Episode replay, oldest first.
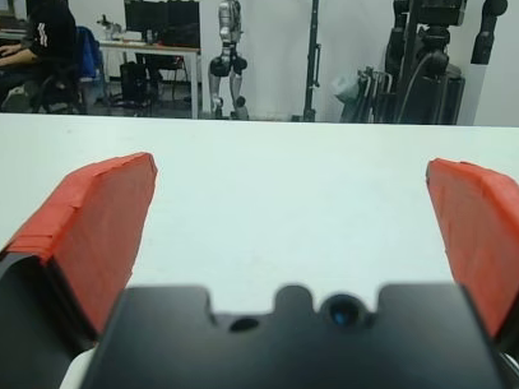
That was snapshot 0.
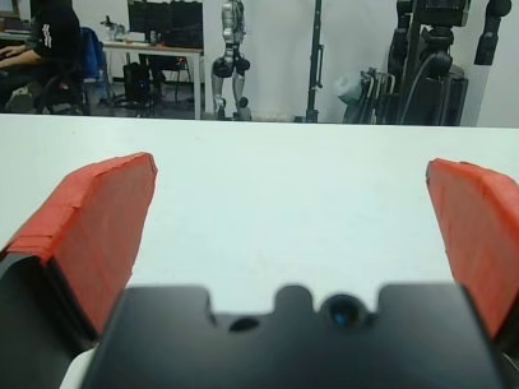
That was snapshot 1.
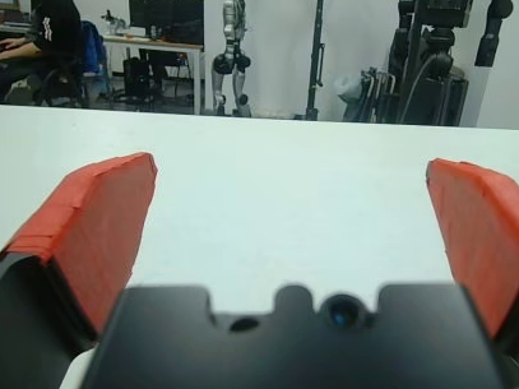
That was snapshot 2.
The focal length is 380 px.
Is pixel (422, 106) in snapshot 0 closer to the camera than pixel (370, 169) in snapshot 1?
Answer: no
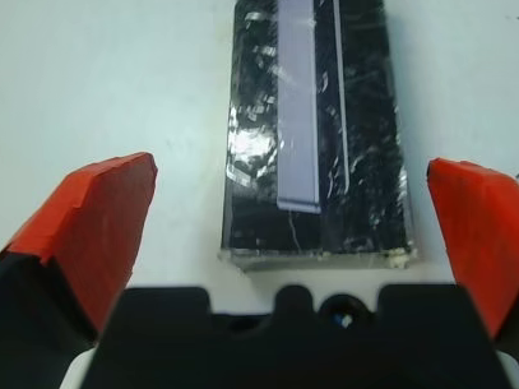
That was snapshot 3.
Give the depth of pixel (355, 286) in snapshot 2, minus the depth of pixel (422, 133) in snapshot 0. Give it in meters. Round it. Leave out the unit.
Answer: -0.4
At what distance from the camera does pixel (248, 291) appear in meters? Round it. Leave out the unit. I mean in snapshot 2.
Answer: 0.2
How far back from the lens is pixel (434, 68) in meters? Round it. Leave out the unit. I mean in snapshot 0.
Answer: 1.4
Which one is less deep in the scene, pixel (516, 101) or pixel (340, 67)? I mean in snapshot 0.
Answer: pixel (516, 101)
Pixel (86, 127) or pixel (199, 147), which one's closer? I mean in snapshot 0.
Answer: pixel (199, 147)
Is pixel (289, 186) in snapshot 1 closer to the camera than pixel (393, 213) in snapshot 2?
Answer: no
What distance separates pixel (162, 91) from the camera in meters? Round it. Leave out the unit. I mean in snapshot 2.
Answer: 3.5
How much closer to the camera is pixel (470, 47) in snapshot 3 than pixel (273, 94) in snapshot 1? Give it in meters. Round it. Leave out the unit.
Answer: 2.6
